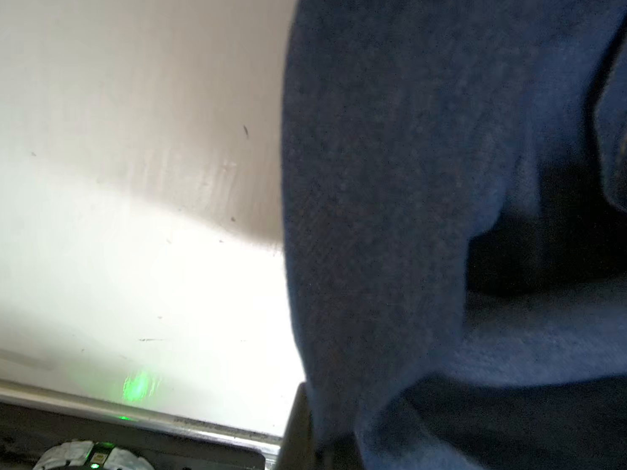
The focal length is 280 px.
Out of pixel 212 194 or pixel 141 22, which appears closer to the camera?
pixel 141 22

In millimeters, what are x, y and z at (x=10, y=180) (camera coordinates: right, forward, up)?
(-114, 109, 19)

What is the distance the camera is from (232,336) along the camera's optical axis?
14.7cm

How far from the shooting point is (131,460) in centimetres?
17.1

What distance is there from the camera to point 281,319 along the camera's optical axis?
142 millimetres

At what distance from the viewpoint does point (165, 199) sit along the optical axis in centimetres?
11.3

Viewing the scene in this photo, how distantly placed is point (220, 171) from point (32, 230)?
83 millimetres

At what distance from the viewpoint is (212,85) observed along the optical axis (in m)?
0.10

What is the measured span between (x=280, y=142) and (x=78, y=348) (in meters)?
0.15

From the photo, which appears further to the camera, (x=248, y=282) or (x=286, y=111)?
(x=248, y=282)

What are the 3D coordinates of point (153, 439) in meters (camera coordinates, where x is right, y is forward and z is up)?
(-0.101, 0.179, -0.121)

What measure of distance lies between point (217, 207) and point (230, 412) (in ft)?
0.42

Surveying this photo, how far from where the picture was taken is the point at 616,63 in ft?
0.27

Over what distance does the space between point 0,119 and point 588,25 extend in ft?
0.62

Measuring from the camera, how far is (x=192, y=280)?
0.13m

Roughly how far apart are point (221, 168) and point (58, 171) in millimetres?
60

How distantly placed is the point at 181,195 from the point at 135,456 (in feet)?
0.54

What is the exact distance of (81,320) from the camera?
0.14m

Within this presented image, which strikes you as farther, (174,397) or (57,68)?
(174,397)

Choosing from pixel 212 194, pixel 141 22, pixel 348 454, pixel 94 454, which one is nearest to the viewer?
pixel 348 454

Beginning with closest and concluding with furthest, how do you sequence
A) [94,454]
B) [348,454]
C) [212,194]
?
[348,454], [212,194], [94,454]

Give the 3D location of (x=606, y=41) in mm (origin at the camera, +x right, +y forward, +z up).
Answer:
(87, 82, 54)

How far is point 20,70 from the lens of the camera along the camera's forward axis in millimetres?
93
